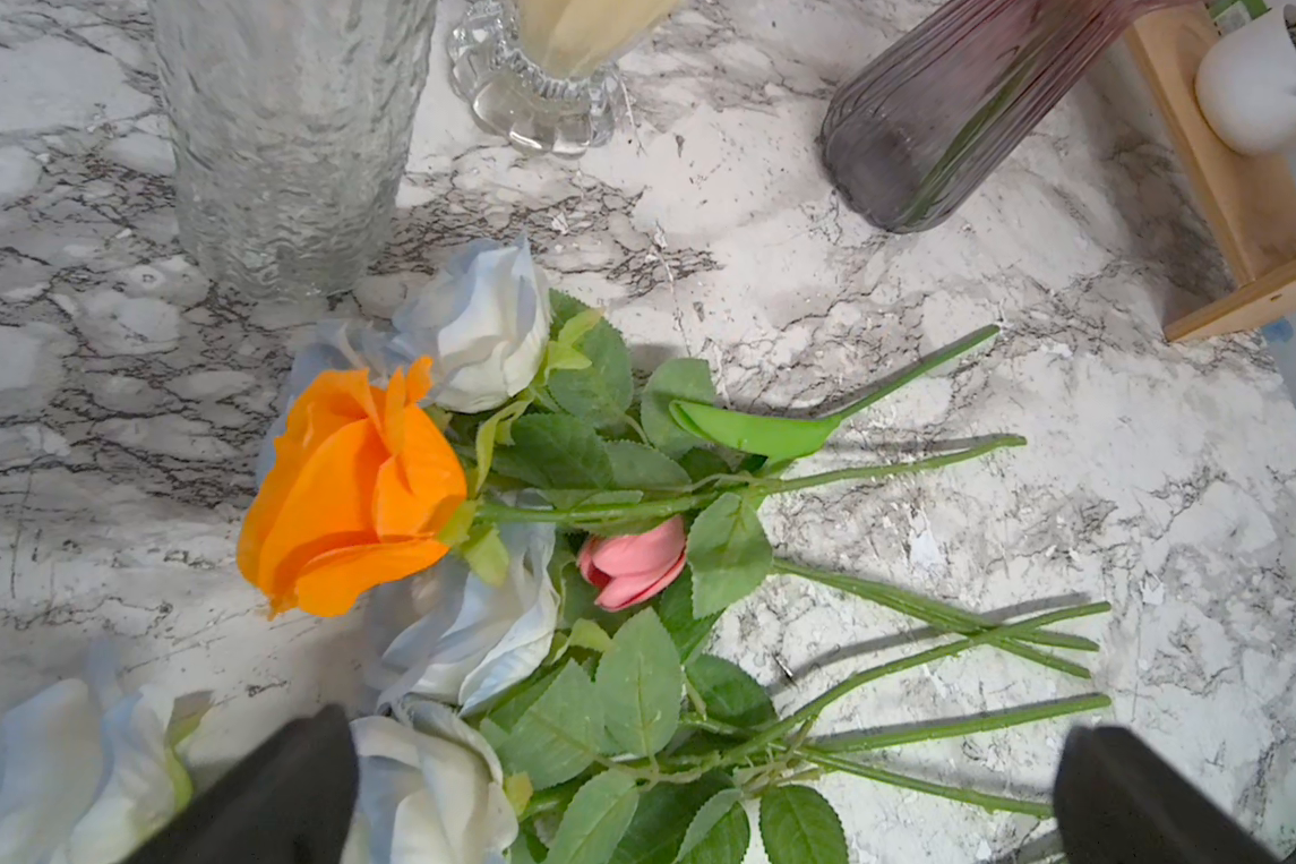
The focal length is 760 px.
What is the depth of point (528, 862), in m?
0.24
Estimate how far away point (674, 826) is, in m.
0.27
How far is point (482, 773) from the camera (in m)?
0.22
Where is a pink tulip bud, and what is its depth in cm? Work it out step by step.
Pixel: (633, 559)
Opposite edges: (587, 579), (685, 554)
Size in pixels = √((685 - 587)² + (579 - 554)²) = 101 px
Physical size ≈ 3.5 cm
Distance from the camera = focal length · physical size / size in pixels = 760 · 3.5 / 101 = 26.3 cm
